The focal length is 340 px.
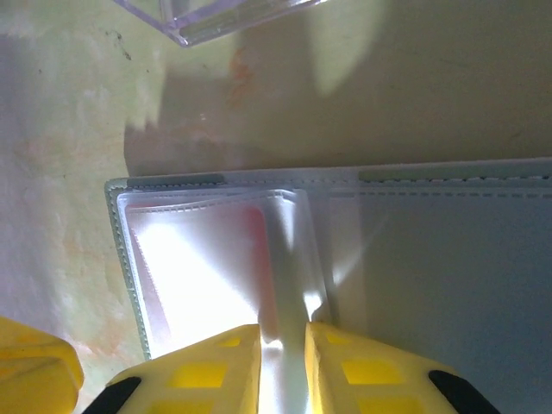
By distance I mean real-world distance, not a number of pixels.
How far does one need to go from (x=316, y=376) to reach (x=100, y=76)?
12.6 cm

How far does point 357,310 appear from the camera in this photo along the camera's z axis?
0.284 feet

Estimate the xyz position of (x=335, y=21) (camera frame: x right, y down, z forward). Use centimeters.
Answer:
(1.3, -4.1, 7.3)

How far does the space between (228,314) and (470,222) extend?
0.256ft

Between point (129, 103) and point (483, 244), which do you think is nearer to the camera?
point (483, 244)

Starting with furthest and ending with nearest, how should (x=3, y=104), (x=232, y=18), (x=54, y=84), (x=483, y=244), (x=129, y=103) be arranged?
(x=3, y=104) > (x=54, y=84) > (x=129, y=103) > (x=232, y=18) > (x=483, y=244)

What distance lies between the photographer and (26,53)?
15.2 cm

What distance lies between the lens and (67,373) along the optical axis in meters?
0.089

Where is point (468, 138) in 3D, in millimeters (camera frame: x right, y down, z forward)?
(37, -13, 65)

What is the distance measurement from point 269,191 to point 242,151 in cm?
1.5

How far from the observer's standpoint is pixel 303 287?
0.304ft

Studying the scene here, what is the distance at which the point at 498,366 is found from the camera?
71mm

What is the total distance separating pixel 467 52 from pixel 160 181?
0.098 m

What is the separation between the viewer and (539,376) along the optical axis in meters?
0.067

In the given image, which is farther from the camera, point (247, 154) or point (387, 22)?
point (247, 154)

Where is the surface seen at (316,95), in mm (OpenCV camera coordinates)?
(9, -27, 80)

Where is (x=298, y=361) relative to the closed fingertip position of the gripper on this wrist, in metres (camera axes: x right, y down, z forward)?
(0.004, 0.010, 0.008)

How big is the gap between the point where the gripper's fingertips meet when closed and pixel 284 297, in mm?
11

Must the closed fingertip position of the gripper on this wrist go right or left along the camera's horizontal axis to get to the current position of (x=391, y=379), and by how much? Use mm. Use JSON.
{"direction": "right", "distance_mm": 21}

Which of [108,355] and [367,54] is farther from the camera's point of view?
[108,355]

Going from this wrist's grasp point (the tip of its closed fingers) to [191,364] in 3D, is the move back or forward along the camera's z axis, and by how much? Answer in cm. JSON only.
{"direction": "back", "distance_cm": 2.2}

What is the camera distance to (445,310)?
0.074 m

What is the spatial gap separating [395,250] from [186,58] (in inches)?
3.15

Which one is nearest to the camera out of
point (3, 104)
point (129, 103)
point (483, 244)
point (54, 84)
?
point (483, 244)

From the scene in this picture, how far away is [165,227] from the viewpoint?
0.117 meters

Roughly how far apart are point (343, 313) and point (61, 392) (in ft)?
0.251

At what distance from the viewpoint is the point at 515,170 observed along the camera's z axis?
0.061 metres
